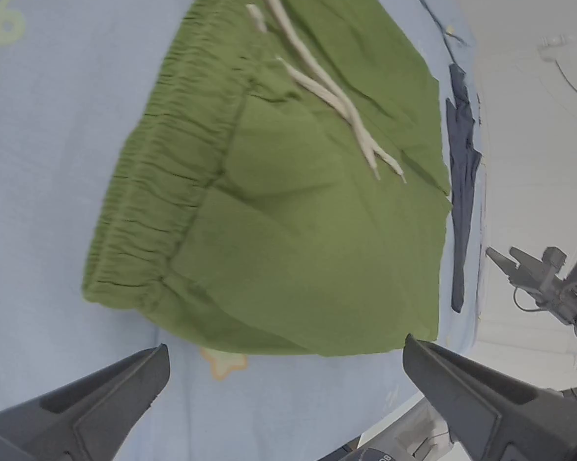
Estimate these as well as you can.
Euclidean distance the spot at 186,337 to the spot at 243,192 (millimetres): 79
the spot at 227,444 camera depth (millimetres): 142
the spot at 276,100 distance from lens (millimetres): 114
